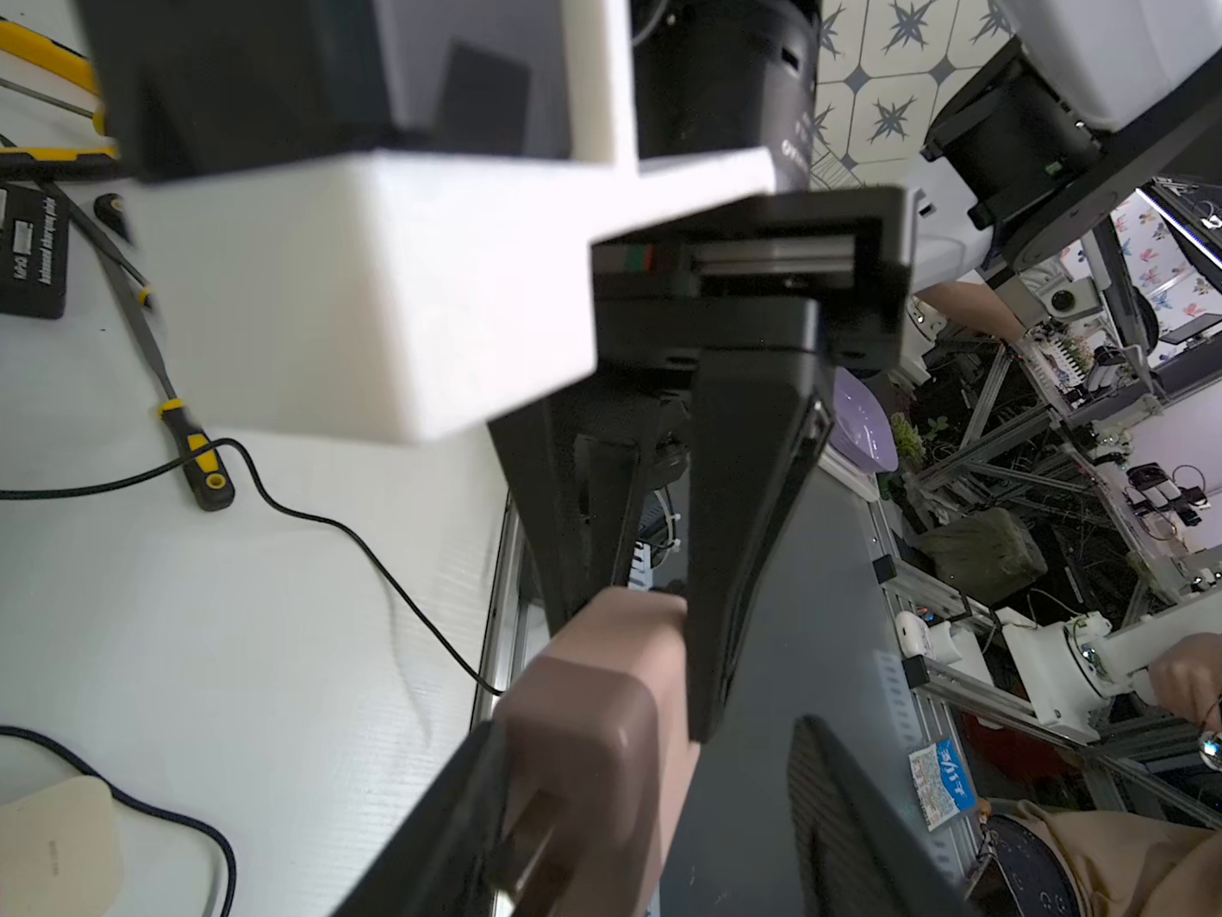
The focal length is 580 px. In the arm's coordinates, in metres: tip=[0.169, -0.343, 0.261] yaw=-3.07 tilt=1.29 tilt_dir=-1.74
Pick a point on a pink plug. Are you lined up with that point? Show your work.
Pink plug: pixel (594, 751)
Where the gripper would land if lowered vertically: (651, 750)
Gap right in the picture ≈ -0.012 m
Gap up in the picture ≈ -0.002 m
Picture right, in the arm's axes = (cos(yaw), sin(yaw)) = (cos(-3.07), sin(-3.07)) = (-0.997, -0.072)
Picture up, in the arm's axes = (-sin(yaw), cos(yaw)) = (0.072, -0.997)
Move = gap right × picture right + gap up × picture up = -0.012 × (-0.997, -0.072) + (-0.002) × (0.072, -0.997) = (0.012, 0.003) m
Goal = tip + move = (0.169, -0.343) + (0.012, 0.003) = (0.181, -0.340) m
Distance to move = √(0.012² + 0.003²) = 0.012 m
Lined up (within 0.02 m)? 0.012 < 0.02, so yes
